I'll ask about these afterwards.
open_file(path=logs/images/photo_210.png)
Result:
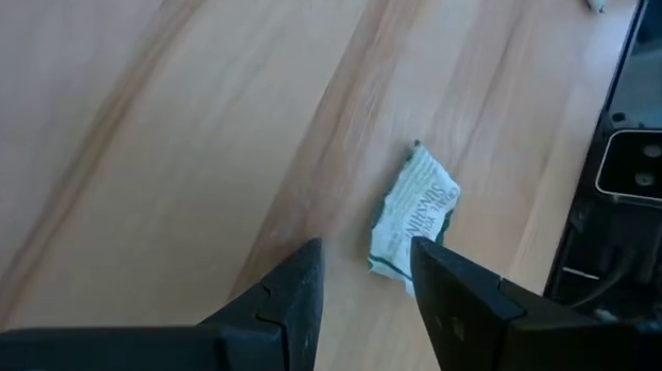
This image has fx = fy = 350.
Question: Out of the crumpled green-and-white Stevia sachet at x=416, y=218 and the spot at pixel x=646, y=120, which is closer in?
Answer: the crumpled green-and-white Stevia sachet at x=416, y=218

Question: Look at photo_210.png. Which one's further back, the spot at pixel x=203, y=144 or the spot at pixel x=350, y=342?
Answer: the spot at pixel x=350, y=342

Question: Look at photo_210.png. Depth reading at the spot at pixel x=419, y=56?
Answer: 4.7in

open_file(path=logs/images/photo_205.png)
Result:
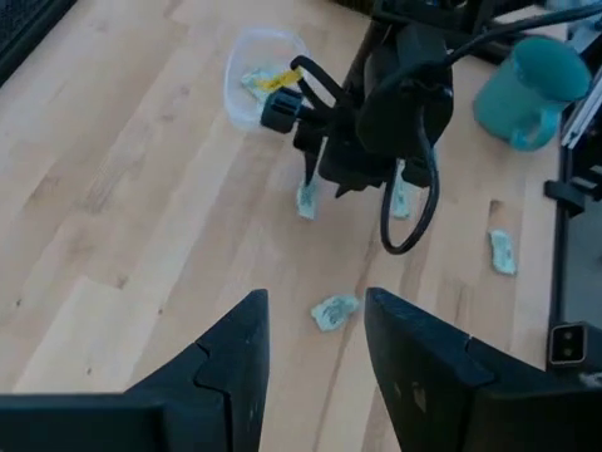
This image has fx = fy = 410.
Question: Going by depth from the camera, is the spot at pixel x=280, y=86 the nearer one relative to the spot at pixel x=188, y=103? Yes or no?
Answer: yes

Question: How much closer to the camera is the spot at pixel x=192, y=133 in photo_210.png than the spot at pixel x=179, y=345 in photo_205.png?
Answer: 12.3in

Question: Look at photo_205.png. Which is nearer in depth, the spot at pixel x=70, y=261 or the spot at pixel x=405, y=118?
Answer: the spot at pixel x=405, y=118

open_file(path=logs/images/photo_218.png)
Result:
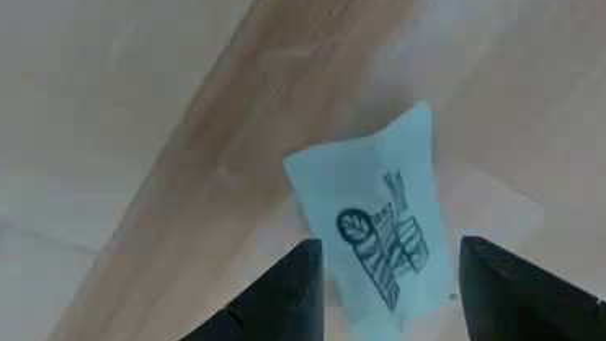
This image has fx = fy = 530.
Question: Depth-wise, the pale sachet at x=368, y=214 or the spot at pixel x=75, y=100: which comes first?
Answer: the spot at pixel x=75, y=100

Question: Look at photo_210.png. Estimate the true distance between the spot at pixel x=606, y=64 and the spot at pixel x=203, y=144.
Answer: 9.3in

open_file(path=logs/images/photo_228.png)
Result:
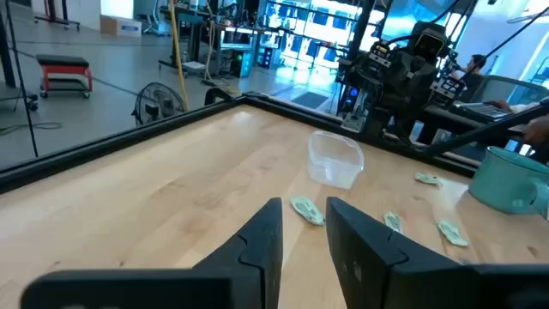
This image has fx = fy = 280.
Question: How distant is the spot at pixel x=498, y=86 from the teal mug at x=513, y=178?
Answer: 96.8in

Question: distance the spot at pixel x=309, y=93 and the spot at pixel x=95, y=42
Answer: 156.5in

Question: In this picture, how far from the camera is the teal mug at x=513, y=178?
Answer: 19.6in

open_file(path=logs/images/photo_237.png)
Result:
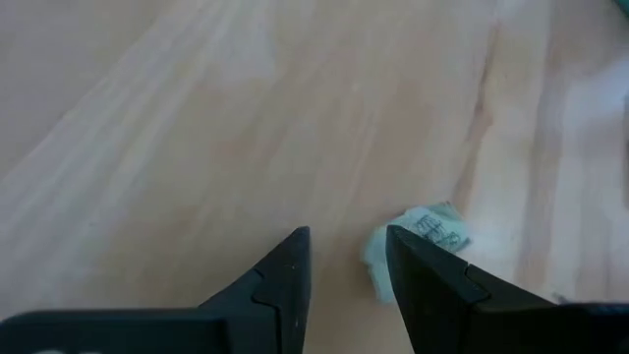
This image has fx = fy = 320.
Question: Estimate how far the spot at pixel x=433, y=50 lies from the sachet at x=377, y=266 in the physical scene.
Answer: 4.6in

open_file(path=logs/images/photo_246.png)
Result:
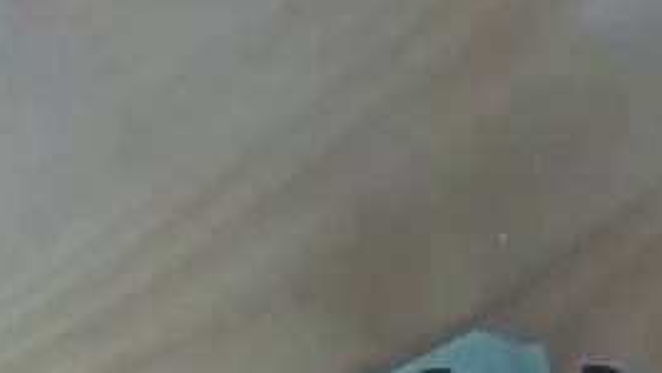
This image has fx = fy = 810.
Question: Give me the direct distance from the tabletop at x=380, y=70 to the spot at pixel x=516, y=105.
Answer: 0.7in

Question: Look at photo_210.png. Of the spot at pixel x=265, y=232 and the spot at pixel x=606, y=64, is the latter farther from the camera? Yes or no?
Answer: yes

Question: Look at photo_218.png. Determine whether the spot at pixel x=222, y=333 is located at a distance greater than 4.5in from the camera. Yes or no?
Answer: no

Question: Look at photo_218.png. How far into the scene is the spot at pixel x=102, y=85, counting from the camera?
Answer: 3.7in

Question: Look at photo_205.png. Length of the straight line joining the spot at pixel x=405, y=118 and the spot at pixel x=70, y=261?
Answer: 13.8in

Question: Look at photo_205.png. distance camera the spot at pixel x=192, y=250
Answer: 17.2in

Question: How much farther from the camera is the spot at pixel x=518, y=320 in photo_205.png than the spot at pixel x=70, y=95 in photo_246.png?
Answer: 14.6in

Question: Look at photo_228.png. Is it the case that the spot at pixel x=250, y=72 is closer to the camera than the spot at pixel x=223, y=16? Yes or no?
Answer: no

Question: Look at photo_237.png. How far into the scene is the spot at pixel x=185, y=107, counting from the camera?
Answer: 4.1in

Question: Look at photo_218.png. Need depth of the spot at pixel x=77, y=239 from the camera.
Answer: 4.3in

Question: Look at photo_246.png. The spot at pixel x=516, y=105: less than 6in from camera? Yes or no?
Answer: yes

